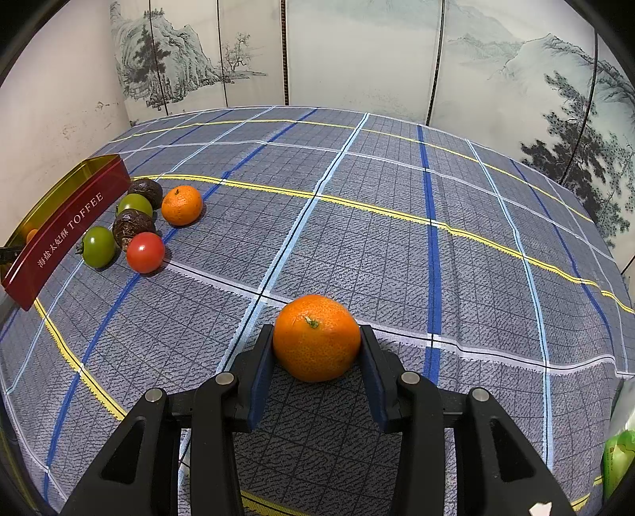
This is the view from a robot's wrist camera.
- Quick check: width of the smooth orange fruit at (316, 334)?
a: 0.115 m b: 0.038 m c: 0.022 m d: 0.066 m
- b: 0.038 m
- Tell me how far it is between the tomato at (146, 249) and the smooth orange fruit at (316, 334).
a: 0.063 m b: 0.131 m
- b: 0.131 m
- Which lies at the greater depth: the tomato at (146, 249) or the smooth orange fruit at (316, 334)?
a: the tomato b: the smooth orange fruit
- a: the tomato
